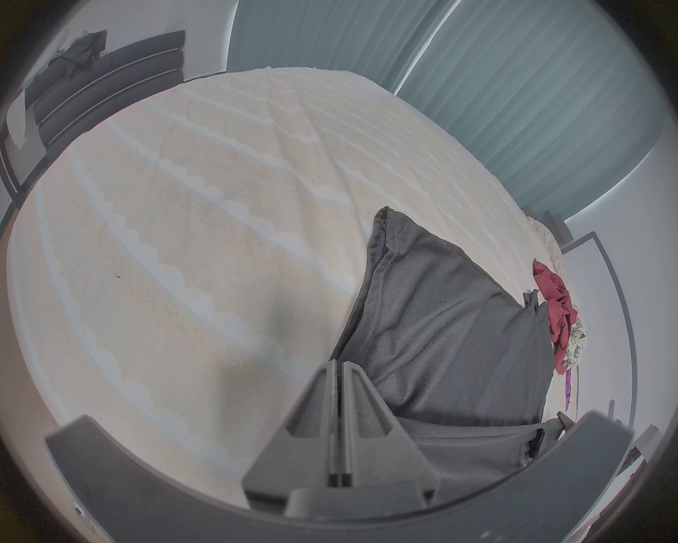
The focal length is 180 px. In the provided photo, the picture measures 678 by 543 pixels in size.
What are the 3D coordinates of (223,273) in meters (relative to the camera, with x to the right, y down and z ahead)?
(-0.083, 0.001, 0.119)

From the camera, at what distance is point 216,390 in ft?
0.289

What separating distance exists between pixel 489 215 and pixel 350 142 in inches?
17.09

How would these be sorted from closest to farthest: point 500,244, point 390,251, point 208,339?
point 208,339
point 390,251
point 500,244

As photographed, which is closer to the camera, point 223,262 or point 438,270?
point 223,262

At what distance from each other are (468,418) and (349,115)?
539mm

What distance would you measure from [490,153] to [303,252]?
1.637 meters

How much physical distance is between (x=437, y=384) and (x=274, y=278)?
16.7 cm

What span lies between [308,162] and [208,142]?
0.127 meters

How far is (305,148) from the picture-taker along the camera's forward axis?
21.0cm

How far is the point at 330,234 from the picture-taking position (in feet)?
0.548

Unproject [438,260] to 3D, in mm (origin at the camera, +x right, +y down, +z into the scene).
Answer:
(118, -13, 200)

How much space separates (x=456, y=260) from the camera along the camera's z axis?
0.708 ft

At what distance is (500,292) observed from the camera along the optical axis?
245 mm

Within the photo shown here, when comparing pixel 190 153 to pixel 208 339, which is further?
pixel 190 153

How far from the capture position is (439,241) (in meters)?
0.210

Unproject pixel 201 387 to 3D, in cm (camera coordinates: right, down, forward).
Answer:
(-8.4, 7.1, 8.5)

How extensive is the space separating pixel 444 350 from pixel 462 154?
0.884m

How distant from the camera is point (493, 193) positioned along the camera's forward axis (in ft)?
1.882

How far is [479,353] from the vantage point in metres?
0.177

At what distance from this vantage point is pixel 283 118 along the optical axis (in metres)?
0.230

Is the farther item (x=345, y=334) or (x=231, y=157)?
(x=231, y=157)

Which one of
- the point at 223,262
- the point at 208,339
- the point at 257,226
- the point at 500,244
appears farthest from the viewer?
the point at 500,244
